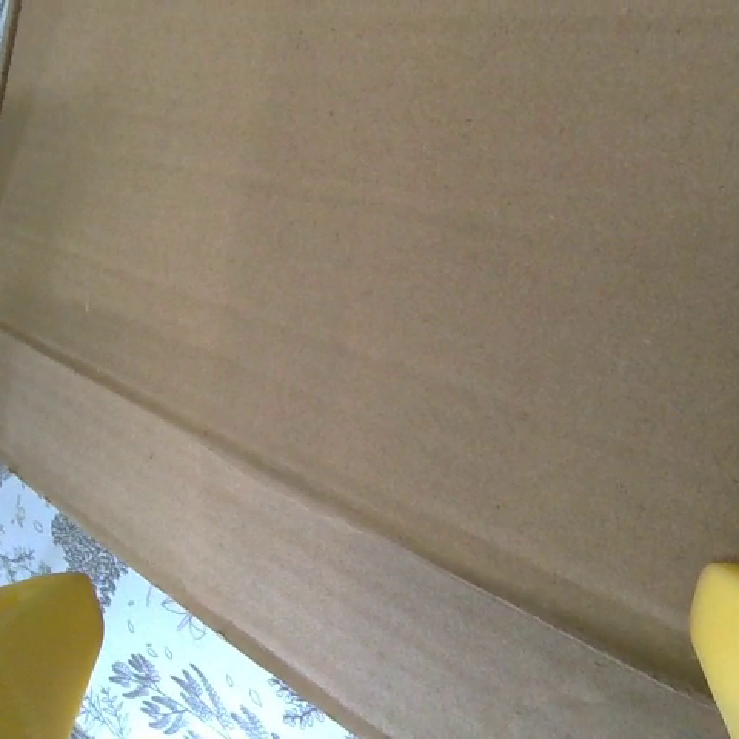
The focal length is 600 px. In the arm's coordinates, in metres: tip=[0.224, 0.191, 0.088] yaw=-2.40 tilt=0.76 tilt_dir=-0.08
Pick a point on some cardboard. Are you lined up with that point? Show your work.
Cardboard: at (422, 327)
Going straight down, the gripper lands at: (472, 563)
Gap right in the picture ≈ -0.008 m
Gap up in the picture ≈ 0.046 m
Picture right, in the arm's axes = (cos(yaw), sin(yaw)) = (cos(-2.40), sin(-2.40)) = (-0.737, -0.675)
Picture up, in the arm's axes = (-sin(yaw), cos(yaw)) = (0.675, -0.737)
Move = gap right * picture right + gap up * picture up = -0.008 * (-0.737, -0.675) + 0.046 * (0.675, -0.737) = (0.037, -0.029) m
New position = tip + move = (0.224, 0.191) + (0.037, -0.029) = (0.261, 0.162) m
Length of the move = sqrt(0.037^2 + (-0.029)^2) = 0.047 m
Lined up (within 0.02 m)? 0.047 >= 0.02, so no
